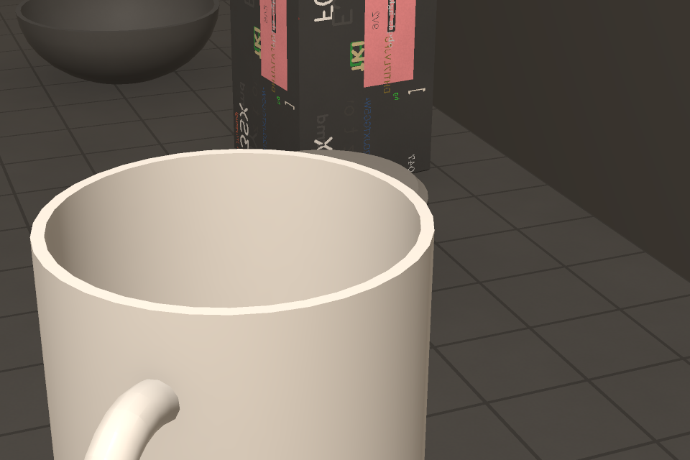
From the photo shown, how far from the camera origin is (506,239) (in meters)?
0.527

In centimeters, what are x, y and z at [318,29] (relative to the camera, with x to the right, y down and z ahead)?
(-1.2, -8.8, 53.9)

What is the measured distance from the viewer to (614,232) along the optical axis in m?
0.535

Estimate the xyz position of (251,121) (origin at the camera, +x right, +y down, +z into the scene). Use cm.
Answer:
(-4.6, -5.3, 59.9)

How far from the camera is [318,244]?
1.057 feet

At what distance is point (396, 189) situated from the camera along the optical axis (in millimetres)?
295

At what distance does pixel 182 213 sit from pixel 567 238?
0.252 meters

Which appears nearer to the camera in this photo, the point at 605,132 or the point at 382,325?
the point at 382,325

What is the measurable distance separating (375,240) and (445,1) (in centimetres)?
99.0

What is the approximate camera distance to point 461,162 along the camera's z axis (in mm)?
610

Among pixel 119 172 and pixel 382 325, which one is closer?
pixel 382 325

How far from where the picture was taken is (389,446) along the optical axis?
0.883ft

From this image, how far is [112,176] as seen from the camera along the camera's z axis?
0.991 feet

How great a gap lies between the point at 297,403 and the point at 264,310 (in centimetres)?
2.3

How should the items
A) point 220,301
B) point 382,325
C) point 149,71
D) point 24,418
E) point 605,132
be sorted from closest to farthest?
point 382,325 → point 220,301 → point 24,418 → point 149,71 → point 605,132

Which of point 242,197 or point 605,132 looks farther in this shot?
point 605,132

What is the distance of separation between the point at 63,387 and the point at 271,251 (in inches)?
3.19

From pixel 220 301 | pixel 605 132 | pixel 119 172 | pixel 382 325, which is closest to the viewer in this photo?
pixel 382 325

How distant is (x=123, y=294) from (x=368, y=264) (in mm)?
64

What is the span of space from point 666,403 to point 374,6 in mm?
232

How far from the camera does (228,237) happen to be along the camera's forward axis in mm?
325

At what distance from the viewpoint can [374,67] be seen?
561mm

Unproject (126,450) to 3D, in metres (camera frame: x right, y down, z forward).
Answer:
(-0.041, 0.041, 0.226)
